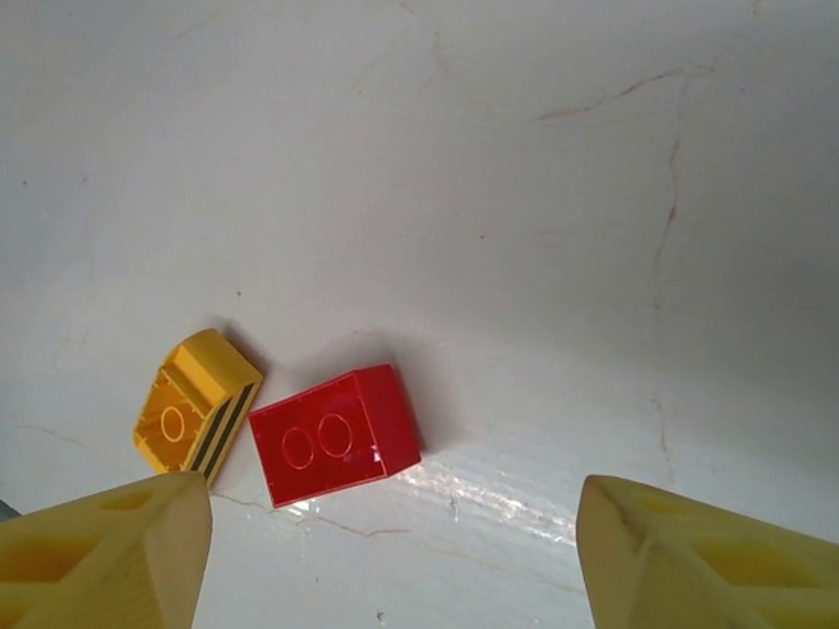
Filling the blank in 'the yellow brick at (195,404) is to the ___ of the loose red brick at (336,435)', which word makes it false, left or right?

right

If I stand where the camera is, which way do I move my hand to go from the yellow brick at (195,404) to the loose red brick at (336,435), left or right?

right

